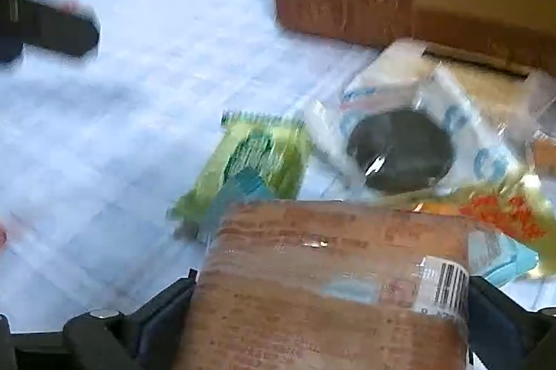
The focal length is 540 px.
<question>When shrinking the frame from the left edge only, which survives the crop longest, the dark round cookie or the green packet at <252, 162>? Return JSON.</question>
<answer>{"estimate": "the dark round cookie"}</answer>
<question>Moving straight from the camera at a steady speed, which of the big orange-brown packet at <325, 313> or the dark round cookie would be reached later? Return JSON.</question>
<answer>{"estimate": "the dark round cookie"}</answer>
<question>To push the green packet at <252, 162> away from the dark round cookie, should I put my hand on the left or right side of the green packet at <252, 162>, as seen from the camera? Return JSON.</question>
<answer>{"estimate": "right"}</answer>
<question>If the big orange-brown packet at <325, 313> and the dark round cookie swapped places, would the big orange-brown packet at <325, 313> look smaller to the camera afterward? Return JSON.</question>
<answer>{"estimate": "yes"}</answer>
